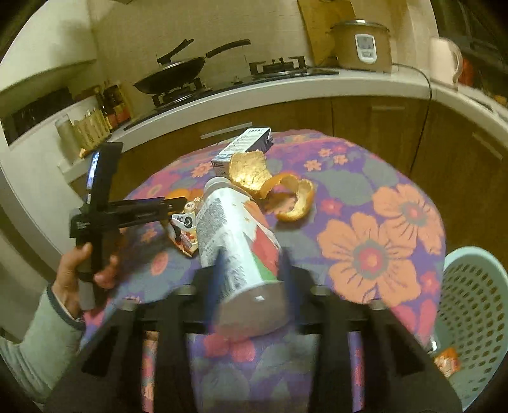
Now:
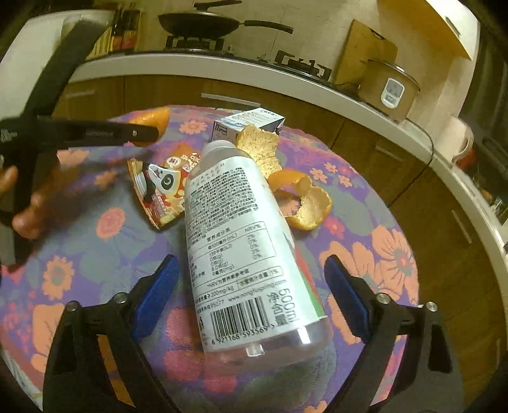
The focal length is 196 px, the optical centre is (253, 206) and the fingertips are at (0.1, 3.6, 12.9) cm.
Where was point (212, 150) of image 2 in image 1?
[207, 189]
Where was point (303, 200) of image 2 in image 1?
[298, 195]
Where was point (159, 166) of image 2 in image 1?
[180, 214]
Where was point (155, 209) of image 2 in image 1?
[184, 244]
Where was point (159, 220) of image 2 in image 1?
[189, 250]
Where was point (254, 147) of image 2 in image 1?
[247, 168]
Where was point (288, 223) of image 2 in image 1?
[278, 220]
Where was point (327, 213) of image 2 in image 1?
[310, 199]
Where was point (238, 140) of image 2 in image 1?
[229, 170]
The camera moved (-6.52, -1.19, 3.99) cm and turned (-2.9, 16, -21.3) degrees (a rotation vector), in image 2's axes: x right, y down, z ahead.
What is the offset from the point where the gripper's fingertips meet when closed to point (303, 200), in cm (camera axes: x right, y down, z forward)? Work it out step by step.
Same point in image 1: (298, 195)
Lens distortion: small
With the camera's turn undone = (298, 195) rotated by (2.9, -16, 21.3) degrees = (246, 192)
Shift in x = 246 - 303 = -57 px
Pixels from centre = 246 - 253 = -7 px
Depth = (focal length * move right - pixels from centre * move ahead) / shift = (196 * (-6.52) - (-7) * 3.99) / (-57) = (-1277.92 - (-27.93)) / (-57) = -1249.99 / (-57) = 21.9 cm
Right of the camera = (x - centre x) * depth / focal length = (303 - 253) * 21.9 / 196 = 5.6 cm
Down from the camera = (y - centre y) * depth / focal length = (200 - 206) * 21.9 / 196 = -0.7 cm
Offset = (right, down, depth) - fingertips = (5.6, -0.7, 21.9) - (0.1, 3.6, 12.9) = (5.5, -4.3, 9.0) cm
If I closed now, would that point be between the fingertips? no
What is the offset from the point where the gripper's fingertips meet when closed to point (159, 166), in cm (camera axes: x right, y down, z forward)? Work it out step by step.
Same point in image 1: (180, 214)
Lens distortion: noticeable, but triangulation still works here
With the camera's turn undone = (180, 214) rotated by (2.9, -16, 21.3) degrees = (114, 162)
Shift in x = 114 - 159 = -45 px
Pixels from centre = 114 - 253 = -139 px
Depth = (focal length * move right - pixels from centre * move ahead) / shift = (196 * (-6.52) - (-139) * 3.99) / (-45) = (-1277.92 - (-554.61)) / (-45) = -723.31 / (-45) = 16.1 cm
Right of the camera ≈ -8.5 cm
Down from the camera ≈ -3.6 cm
Offset = (right, down, depth) - fingertips = (-8.5, -3.6, 16.1) - (0.1, 3.6, 12.9) = (-8.6, -7.2, 3.2) cm
If I closed now, would that point be between the fingertips? no
